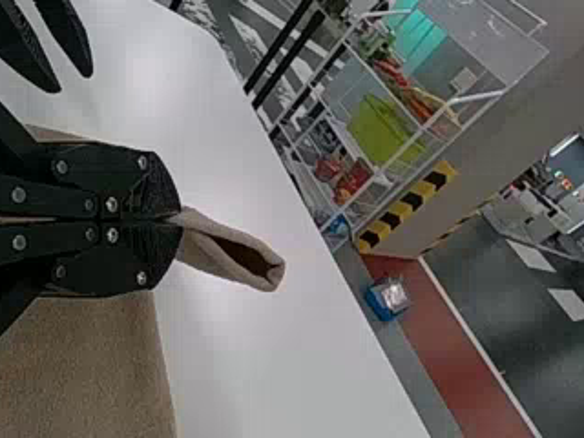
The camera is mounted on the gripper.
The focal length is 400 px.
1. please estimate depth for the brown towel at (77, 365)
0.31 meters
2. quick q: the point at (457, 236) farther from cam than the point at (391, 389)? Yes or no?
yes
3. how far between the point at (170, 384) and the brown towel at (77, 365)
0.10 meters
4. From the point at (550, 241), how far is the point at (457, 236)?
5.92 meters
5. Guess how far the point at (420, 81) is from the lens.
2.48 meters
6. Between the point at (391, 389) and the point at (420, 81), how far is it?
2.34 meters
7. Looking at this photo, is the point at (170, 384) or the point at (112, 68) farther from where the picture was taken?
the point at (112, 68)
